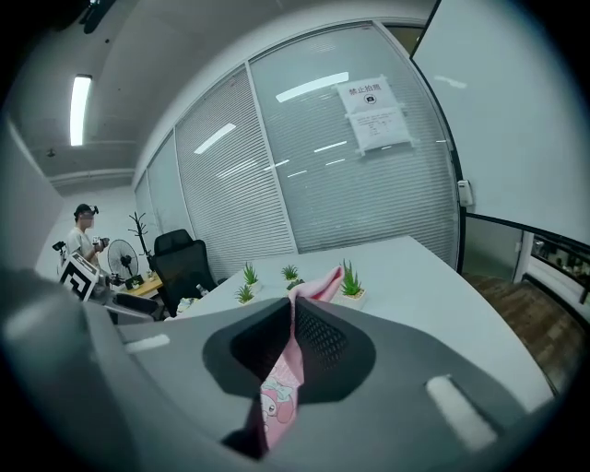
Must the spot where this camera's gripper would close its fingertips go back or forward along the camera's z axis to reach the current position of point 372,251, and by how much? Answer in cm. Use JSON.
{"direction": "forward", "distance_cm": 50.3}

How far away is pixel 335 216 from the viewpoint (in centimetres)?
81.5

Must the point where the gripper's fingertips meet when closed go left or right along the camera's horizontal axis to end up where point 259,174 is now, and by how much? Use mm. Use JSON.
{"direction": "left", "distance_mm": 236}

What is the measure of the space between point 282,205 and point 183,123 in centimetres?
154.3

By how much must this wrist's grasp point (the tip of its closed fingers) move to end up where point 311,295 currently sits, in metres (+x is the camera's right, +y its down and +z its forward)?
(0.021, 0.003, 0.008)

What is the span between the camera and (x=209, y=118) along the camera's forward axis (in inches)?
36.49

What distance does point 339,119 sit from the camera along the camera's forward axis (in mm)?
663

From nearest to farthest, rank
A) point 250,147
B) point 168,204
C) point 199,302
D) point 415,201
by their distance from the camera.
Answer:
1. point 199,302
2. point 415,201
3. point 250,147
4. point 168,204

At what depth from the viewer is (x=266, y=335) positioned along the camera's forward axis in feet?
0.241

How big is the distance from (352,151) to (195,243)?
4.686 ft

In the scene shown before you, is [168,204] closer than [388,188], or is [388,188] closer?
[388,188]

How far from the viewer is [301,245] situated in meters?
0.932

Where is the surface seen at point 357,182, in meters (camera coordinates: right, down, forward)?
(0.352, -0.274, 0.729)

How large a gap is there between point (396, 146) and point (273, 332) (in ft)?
3.115

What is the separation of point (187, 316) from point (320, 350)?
63.7 centimetres

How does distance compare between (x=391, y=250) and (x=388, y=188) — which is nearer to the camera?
(x=391, y=250)

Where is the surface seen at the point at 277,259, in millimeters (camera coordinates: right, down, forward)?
(-109, 181, 880)

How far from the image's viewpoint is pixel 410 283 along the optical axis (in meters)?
0.322

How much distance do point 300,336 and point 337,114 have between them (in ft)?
3.226

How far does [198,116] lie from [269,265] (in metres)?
1.549

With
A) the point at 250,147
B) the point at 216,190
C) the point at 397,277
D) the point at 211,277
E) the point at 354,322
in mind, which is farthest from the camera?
the point at 211,277

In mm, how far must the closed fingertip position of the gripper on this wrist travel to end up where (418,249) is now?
641

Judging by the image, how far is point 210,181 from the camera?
1063 millimetres

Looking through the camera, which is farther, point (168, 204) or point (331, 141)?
point (168, 204)

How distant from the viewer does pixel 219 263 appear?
127.0 centimetres

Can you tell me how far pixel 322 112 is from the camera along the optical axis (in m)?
0.681

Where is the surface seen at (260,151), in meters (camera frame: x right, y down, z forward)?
(-0.234, -0.542, 0.860)
